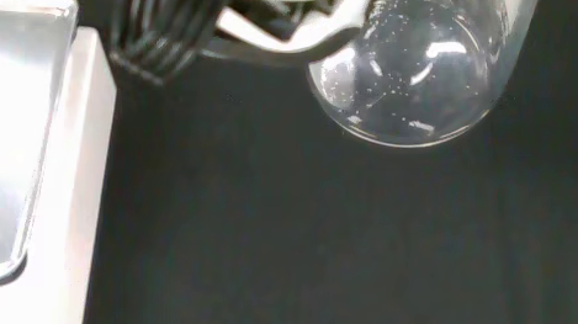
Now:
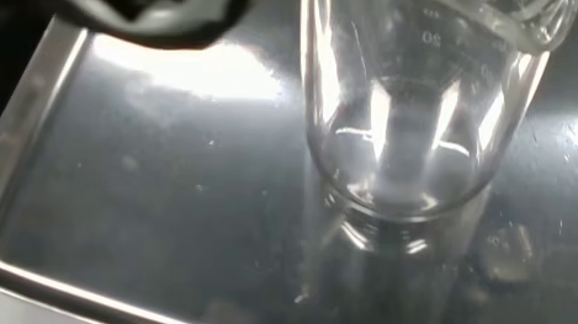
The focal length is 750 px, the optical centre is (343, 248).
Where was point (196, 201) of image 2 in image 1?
out of view
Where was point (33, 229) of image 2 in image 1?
out of view
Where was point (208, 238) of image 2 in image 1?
out of view
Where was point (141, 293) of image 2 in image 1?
out of view
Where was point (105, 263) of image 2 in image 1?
out of view
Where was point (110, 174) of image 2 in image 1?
out of view
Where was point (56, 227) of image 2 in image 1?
out of view
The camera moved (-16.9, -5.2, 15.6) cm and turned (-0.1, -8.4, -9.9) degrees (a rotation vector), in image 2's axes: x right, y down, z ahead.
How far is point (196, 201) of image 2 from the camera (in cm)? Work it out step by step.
In image 1: out of view, so can't triangulate
Depth by eye ≈ 18.4 cm
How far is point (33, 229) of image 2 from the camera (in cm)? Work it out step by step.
In image 1: out of view, so can't triangulate
Depth by eye ≈ 17.7 cm
